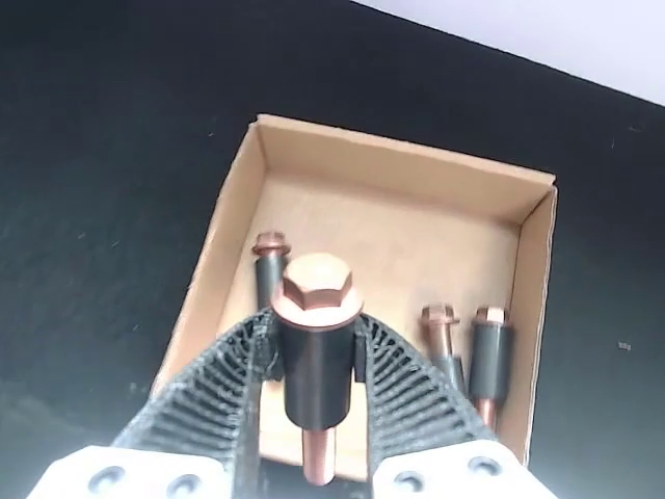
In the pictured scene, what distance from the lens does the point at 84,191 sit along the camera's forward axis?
0.285 m

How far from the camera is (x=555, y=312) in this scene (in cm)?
25.7

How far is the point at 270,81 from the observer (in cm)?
30.9

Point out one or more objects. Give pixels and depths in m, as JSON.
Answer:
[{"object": "cardboard box", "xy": [400, 167], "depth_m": 0.248}]

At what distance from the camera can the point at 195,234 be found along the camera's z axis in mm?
276

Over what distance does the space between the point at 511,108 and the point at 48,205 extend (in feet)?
0.952

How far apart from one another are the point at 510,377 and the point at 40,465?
237 mm

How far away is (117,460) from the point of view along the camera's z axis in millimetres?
75

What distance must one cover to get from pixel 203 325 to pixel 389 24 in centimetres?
23.3

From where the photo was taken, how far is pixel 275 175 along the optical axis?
0.272 metres

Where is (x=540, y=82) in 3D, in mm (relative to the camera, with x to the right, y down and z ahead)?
(137, -103, 306)

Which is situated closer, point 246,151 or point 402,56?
point 246,151

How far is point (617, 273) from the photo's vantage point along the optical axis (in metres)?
0.263

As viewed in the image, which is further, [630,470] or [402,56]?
[402,56]

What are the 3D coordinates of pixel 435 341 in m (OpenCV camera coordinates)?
(0.053, 0.049, 0.232)

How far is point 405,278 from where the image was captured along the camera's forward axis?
0.260 m

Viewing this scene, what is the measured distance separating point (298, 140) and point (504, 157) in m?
0.128
